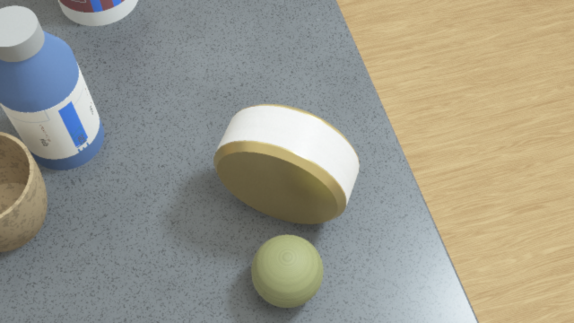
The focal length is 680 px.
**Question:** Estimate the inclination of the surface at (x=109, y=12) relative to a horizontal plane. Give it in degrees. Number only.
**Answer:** 89

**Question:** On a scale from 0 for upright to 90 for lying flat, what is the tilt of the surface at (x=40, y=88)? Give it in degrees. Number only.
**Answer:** 29

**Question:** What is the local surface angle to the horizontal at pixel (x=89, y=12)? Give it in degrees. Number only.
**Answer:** 89

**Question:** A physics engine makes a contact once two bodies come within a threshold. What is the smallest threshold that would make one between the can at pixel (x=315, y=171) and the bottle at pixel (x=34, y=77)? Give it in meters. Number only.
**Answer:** 0.092

